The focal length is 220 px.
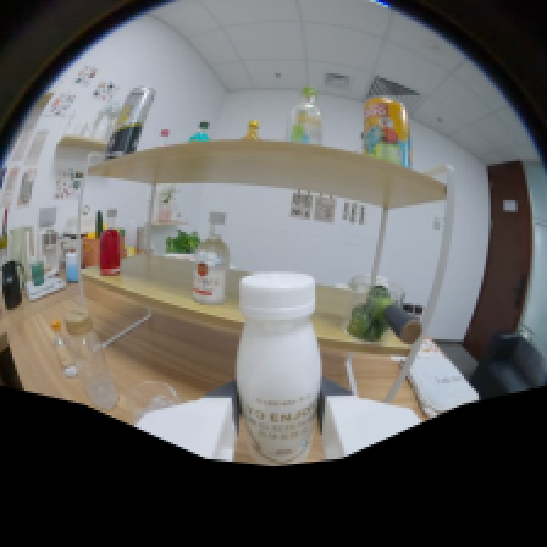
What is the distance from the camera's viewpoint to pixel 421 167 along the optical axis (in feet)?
5.337

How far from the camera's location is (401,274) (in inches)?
75.28

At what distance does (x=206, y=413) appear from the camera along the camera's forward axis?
75 millimetres

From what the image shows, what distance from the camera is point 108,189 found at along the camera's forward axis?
2.856 feet

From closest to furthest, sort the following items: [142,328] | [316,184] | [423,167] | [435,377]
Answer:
1. [316,184]
2. [435,377]
3. [142,328]
4. [423,167]

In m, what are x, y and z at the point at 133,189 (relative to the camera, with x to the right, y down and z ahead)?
(-0.917, -0.561, 1.085)

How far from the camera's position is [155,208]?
1.354m

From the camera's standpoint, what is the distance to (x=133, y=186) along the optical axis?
3.533 ft

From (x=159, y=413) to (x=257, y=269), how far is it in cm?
207.3

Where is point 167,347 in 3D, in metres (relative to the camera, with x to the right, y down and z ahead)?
(-0.209, 0.144, 0.366)

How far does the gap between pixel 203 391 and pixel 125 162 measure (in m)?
0.342

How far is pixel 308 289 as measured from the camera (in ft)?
0.291

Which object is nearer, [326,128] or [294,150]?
[294,150]

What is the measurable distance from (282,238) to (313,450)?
191.8 cm

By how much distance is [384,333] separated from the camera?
0.188 m

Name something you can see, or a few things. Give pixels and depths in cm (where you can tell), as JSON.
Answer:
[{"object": "wooden counter", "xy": [184, 335], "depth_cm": 42.3}, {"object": "red container", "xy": [111, 250], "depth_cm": 24.1}, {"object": "clear jar", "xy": [308, 120]}, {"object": "white milk bottle", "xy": [279, 367], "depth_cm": 8.7}, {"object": "red label", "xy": [201, 269], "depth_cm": 21.3}, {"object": "colourful carton", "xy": [384, 128], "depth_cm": 15.0}]

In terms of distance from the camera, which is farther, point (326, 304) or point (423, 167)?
point (423, 167)

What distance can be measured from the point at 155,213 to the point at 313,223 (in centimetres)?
138.9
